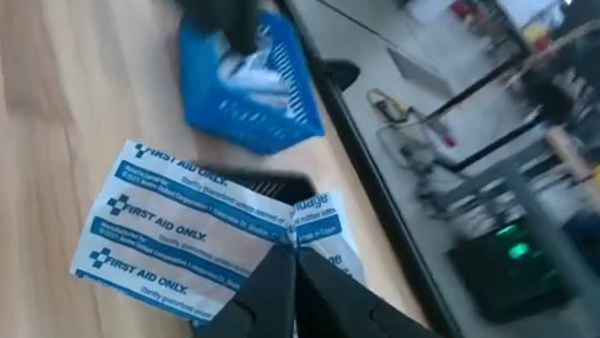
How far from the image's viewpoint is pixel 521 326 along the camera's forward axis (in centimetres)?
267.9

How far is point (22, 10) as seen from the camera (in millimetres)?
274

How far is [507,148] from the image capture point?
11.545 ft

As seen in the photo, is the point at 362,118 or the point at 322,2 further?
the point at 322,2

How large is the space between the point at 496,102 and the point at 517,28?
2.075ft

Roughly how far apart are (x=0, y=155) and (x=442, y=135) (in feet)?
12.998

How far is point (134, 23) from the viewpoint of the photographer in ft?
1.169

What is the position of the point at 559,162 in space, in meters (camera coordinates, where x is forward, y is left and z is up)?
(3.105, -1.722, 0.040)

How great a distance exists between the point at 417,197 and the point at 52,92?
3007 mm

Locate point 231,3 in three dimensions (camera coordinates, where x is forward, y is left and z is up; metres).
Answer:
(0.145, 0.023, 0.055)

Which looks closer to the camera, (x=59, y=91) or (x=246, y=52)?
(x=246, y=52)

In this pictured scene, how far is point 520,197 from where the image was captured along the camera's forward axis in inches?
121.30

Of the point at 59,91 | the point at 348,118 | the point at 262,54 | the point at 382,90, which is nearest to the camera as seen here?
the point at 59,91

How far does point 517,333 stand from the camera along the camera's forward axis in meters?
2.683

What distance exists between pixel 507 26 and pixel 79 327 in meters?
4.451

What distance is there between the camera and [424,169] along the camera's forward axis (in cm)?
344.4

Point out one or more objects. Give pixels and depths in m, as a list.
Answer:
- bandage packet [191, 235]: 0.110 m

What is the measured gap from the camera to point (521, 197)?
3082 millimetres
